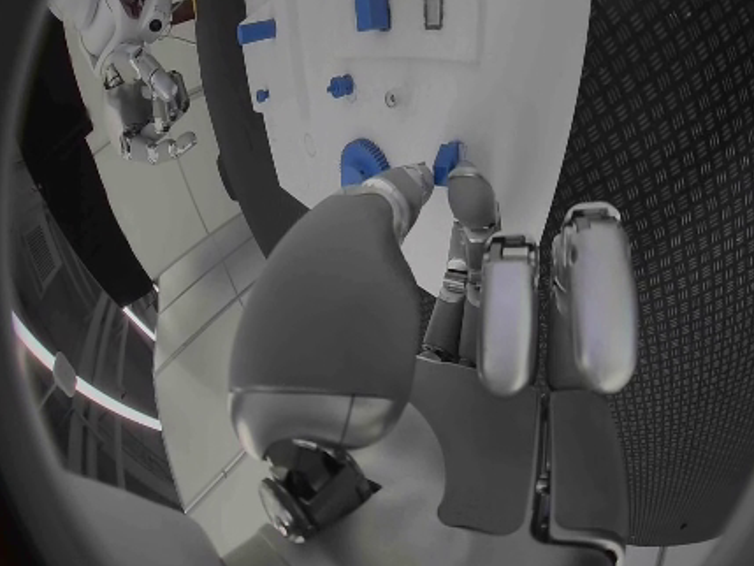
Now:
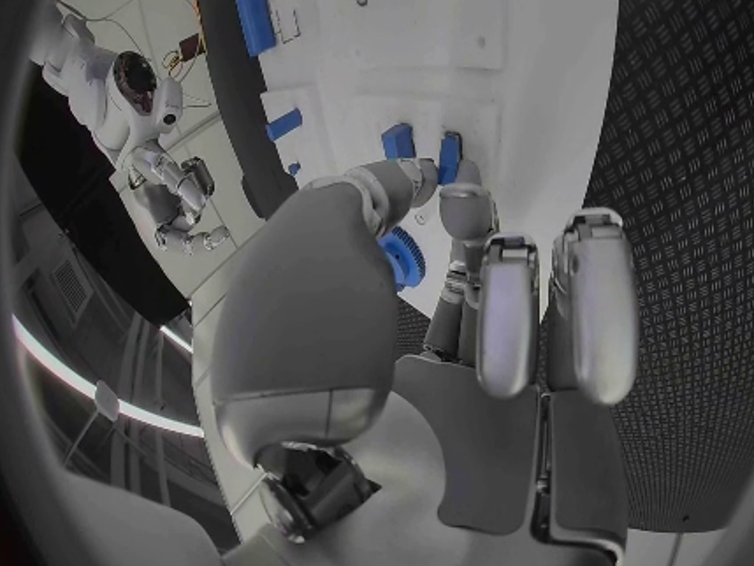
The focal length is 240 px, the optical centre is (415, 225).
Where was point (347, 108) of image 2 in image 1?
[323, 2]
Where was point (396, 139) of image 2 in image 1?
out of view
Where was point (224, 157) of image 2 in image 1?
[202, 134]
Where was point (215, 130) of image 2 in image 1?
[195, 105]
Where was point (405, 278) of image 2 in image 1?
hidden
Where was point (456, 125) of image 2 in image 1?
out of view
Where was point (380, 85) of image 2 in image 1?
out of view
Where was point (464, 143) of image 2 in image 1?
out of view
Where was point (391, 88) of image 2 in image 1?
out of view
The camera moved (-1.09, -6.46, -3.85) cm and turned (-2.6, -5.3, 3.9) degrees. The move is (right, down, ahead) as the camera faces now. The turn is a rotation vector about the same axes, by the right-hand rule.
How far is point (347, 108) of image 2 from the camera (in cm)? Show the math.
Same point in image 1: (323, 2)
Lens distortion: too large to triangulate
Depth ≈ 19.2 cm
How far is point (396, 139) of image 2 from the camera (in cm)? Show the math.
Same point in image 1: out of view, so can't triangulate
Depth ≈ 14.2 cm
